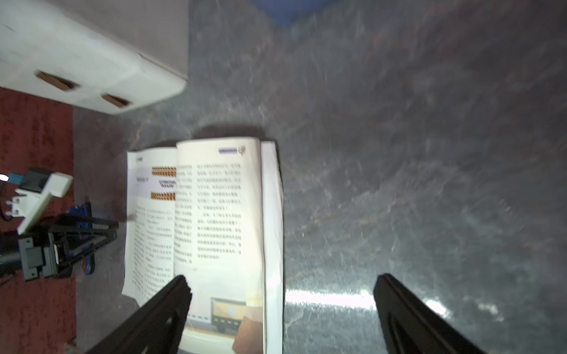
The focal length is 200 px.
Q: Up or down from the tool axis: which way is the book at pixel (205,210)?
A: down
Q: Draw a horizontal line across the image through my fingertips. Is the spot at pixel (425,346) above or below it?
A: below
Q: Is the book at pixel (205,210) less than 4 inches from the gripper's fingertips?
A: no
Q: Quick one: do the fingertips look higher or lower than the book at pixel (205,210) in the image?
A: lower
